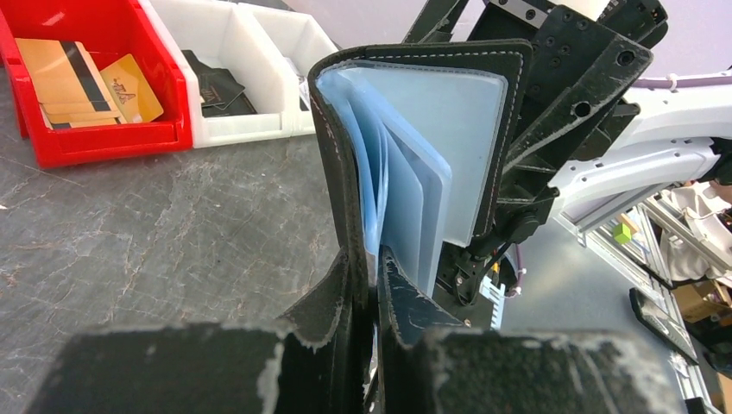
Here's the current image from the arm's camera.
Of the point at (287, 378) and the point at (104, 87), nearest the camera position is the point at (287, 378).
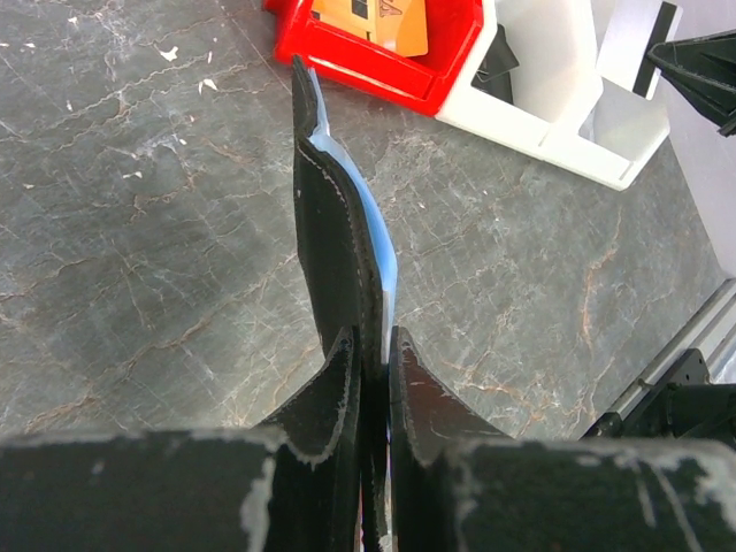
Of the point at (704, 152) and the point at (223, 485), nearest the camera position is the point at (223, 485).
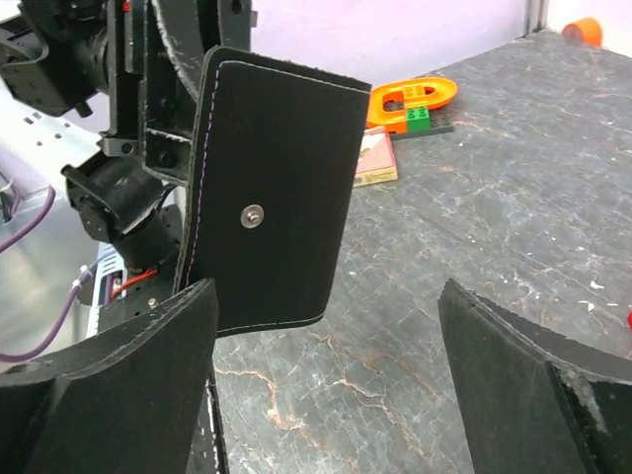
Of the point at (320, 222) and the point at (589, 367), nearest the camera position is the point at (589, 367).
